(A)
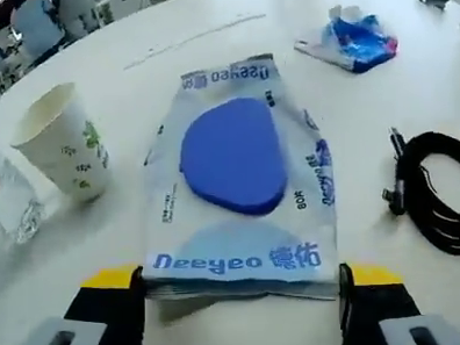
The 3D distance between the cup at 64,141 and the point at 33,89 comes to 536 millimetres.
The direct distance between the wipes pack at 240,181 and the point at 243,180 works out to 2 millimetres.
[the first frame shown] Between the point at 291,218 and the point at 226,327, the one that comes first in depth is the point at 226,327.
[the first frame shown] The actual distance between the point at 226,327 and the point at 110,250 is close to 94 millimetres.
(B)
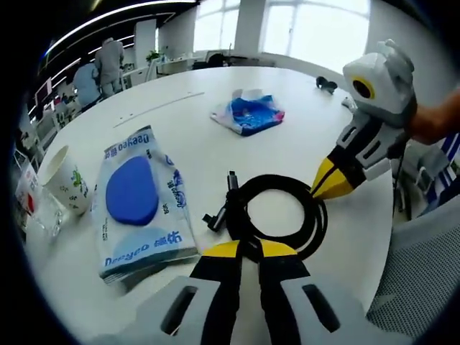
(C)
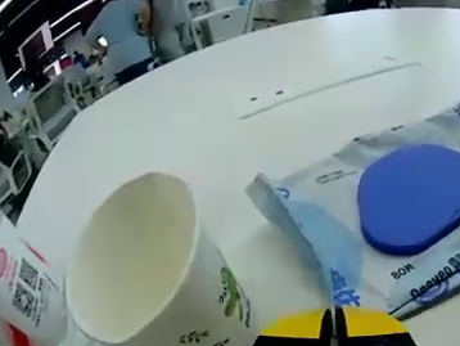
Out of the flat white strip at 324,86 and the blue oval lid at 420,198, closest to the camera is the blue oval lid.
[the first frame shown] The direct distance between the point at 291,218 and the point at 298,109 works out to 114 millimetres.
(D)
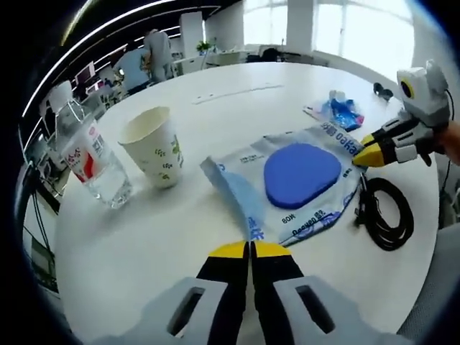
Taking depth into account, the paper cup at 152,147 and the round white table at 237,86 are 395 millimetres apart.
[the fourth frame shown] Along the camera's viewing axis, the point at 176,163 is 162 millimetres out.
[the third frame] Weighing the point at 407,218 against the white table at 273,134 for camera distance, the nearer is the point at 407,218.
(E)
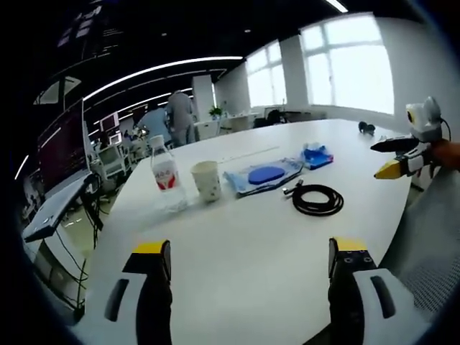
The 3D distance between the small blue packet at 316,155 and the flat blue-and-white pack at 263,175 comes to 221 millimetres.
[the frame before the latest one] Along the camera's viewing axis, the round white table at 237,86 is 416 millimetres out.
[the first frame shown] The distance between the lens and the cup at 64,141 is 137 millimetres.
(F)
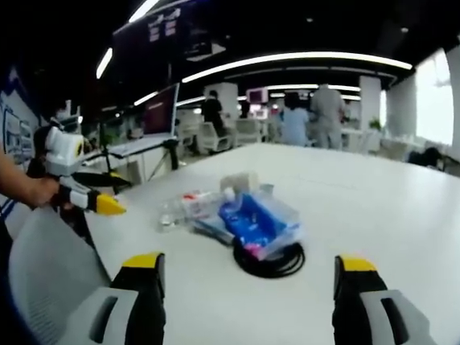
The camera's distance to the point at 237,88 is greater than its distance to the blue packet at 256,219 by 5243 millimetres.
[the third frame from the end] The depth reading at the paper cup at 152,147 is 123 millimetres.
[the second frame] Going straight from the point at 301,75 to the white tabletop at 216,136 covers 1336 millimetres.
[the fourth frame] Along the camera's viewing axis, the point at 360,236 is 120 millimetres out.
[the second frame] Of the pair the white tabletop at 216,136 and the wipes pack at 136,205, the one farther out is the white tabletop.
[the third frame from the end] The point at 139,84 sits 1582 millimetres from the camera.
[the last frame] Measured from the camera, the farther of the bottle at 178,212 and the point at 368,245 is the bottle at 178,212.
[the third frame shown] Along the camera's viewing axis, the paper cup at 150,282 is 123 millimetres out.
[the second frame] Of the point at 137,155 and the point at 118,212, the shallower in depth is the point at 118,212.
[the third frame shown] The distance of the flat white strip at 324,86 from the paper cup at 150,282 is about 302 millimetres.
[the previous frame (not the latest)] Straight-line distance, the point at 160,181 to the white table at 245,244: 212 millimetres.
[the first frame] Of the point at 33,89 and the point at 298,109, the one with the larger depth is the point at 33,89.
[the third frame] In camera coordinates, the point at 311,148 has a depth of 230 millimetres.
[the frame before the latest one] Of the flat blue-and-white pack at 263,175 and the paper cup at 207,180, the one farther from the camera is the flat blue-and-white pack.
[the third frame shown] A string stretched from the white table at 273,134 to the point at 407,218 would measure 164 millimetres.
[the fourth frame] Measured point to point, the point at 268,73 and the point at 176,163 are 619 millimetres apart.
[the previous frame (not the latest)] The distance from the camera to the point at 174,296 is 145 millimetres.
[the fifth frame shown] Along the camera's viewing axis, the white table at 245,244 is 228 millimetres out.
